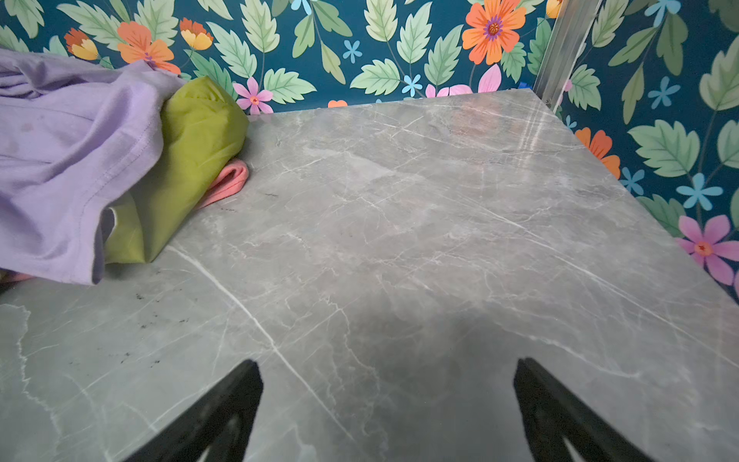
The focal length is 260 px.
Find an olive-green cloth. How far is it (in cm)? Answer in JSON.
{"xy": [204, 119], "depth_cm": 27.6}
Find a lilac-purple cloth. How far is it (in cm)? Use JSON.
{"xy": [81, 122], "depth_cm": 23.7}
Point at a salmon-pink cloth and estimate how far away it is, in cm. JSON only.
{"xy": [227, 185], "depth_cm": 28.1}
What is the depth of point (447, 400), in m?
0.153
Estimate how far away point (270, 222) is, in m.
0.253
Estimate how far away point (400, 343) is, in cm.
17.5
